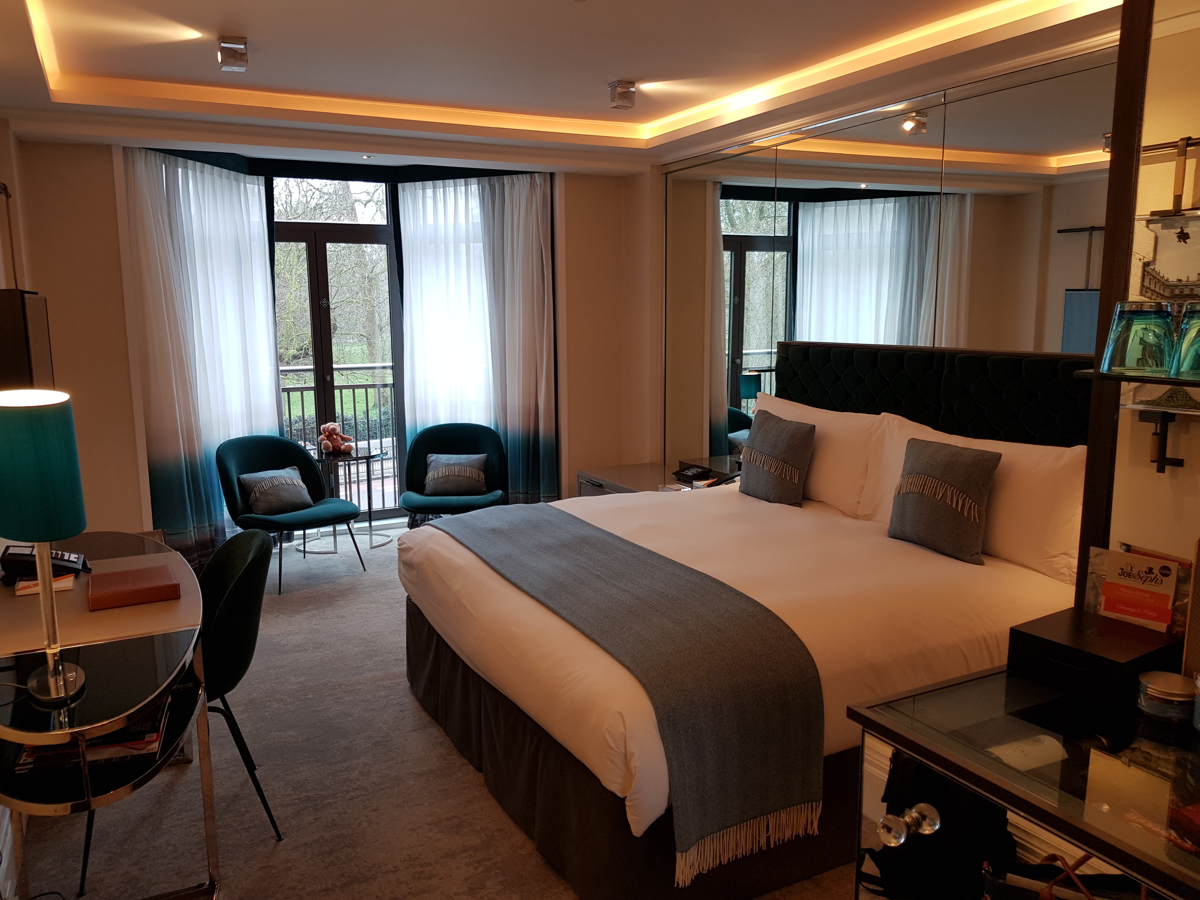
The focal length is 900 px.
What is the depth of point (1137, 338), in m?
1.157
